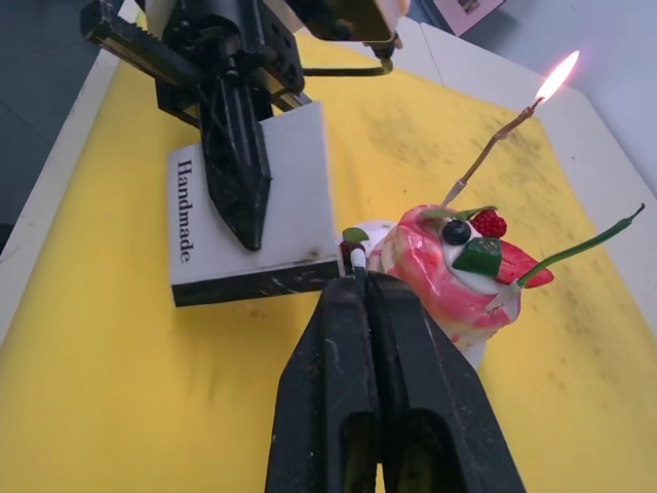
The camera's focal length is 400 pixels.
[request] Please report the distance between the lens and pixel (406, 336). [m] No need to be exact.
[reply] Pixel (406, 336) sits about 0.07 m away.
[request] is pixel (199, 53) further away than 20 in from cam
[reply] No
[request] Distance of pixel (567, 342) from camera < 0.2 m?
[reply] No
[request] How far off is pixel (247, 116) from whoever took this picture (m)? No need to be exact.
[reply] Roughly 0.17 m from the viewpoint.
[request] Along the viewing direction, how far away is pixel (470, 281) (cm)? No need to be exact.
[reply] That's 20 cm.
